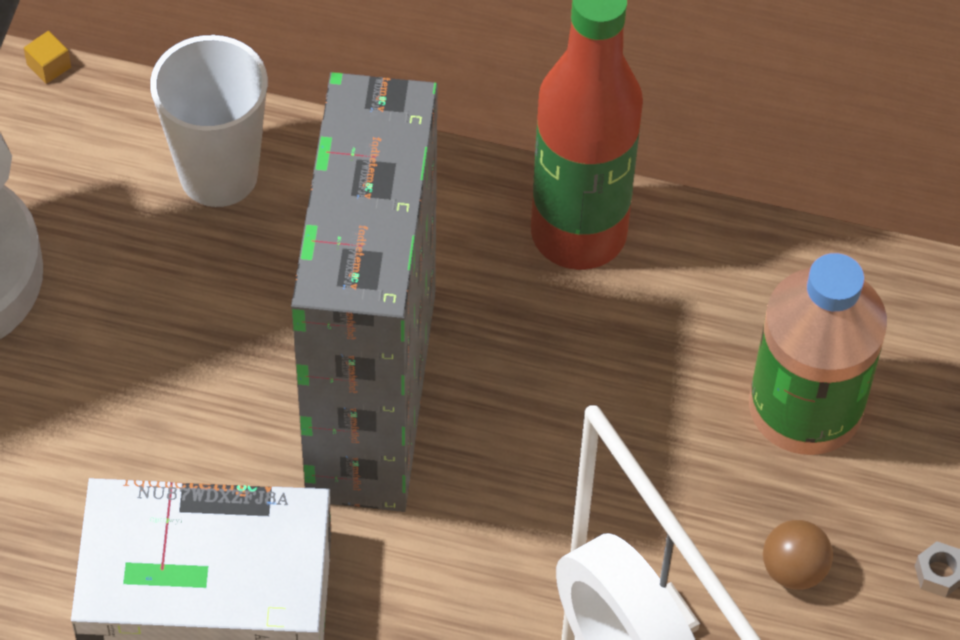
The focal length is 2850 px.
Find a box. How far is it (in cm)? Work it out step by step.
Position in the image: (202, 562)
Opposite edges: (79, 558), (328, 570)
Apparent size = √((328 − 79)² + (570 − 558)²) = 249 px
Physical size ≈ 13.8 cm
Depth = focal length × physical size / apparent size = 2850 × 13.8 / 249 = 158.0 cm
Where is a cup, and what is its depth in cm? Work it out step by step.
Position in the image: (212, 98)
Opposite edges: (161, 121), (263, 121)
Apparent size = 263 − 161 = 102 px
Physical size ≈ 6.1 cm
Depth = focal length × physical size / apparent size = 2850 × 6.1 / 102 = 170.4 cm
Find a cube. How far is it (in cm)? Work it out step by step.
Position in the image: (47, 57)
Opposite edges: (35, 39), (59, 74)
Apparent size = √((59 − 35)² + (74 − 39)²) = 42 px
Physical size ≈ 2.7 cm
Depth = focal length × physical size / apparent size = 2850 × 2.7 / 42 = 183.2 cm
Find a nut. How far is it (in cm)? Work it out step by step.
Position in the image: (934, 580)
Opposite edges: (937, 542), (937, 594)
Apparent size = 594 − 542 = 52 px
Physical size ≈ 3.0 cm
Depth = focal length × physical size / apparent size = 2850 × 3.0 / 52 = 164.4 cm
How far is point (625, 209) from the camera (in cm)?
171.2
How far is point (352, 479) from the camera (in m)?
1.628
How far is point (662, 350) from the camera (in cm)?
171.7
